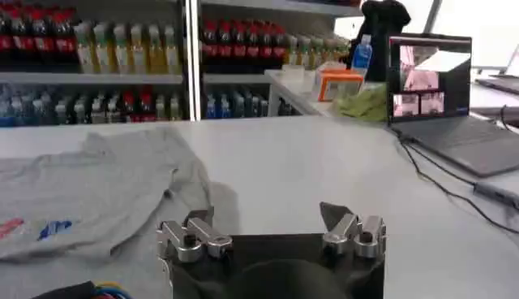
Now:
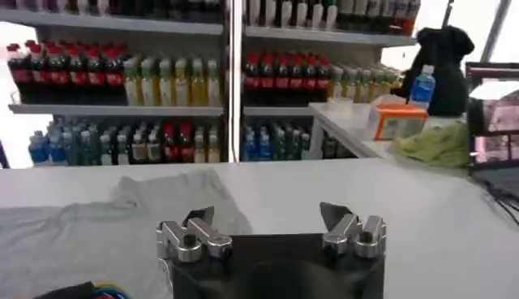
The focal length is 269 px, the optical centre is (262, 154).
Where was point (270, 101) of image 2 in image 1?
[228, 69]
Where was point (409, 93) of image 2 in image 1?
[351, 60]
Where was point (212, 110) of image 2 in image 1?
[171, 78]
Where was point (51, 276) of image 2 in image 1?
[39, 204]
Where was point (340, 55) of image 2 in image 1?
[294, 24]
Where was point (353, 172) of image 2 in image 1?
[295, 126]
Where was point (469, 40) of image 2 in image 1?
[406, 12]
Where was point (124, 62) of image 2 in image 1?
[75, 28]
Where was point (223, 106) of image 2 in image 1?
[182, 74]
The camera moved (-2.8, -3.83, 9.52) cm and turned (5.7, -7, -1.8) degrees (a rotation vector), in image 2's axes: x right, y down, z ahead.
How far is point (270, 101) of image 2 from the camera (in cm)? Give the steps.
Match in image 1: (228, 69)
Lens distortion: small
With the camera's turn undone = (228, 69) rotated by (-5.7, 7, 1.8) degrees = (264, 98)
Disparity in x = 264 − 270 = -6 px, too small to triangulate
Depth ≈ 133.4 cm
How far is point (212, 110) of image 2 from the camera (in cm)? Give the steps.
Match in image 1: (171, 78)
Lens distortion: small
With the camera's turn undone = (171, 78) rotated by (-5.7, 7, 1.8) degrees = (210, 106)
Disparity in y = 106 − 110 = -4 px, too small to triangulate
Depth ≈ 125.6 cm
